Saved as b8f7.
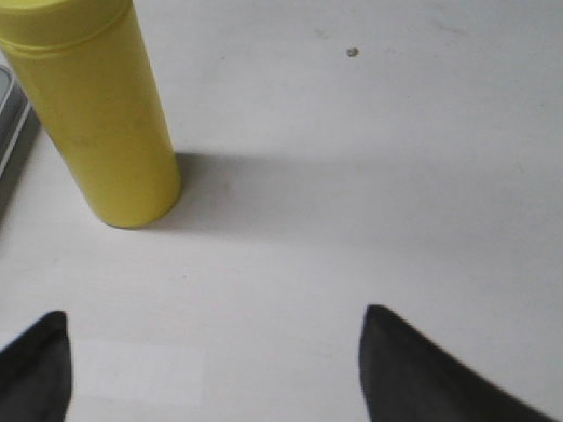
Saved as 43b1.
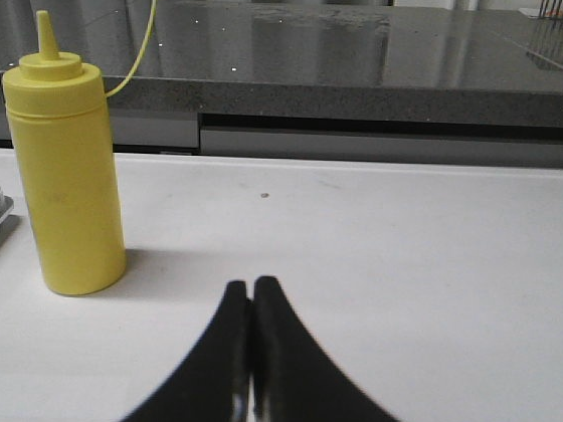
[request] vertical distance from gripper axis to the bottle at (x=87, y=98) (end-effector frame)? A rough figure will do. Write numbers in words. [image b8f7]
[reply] Up: three centimetres
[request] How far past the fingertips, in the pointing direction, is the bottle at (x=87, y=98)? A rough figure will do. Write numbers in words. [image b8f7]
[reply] Fourteen centimetres
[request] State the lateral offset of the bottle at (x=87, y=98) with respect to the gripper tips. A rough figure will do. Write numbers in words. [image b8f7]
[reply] Left: six centimetres
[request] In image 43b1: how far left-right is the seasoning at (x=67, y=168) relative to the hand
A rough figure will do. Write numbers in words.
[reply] Left: twelve centimetres
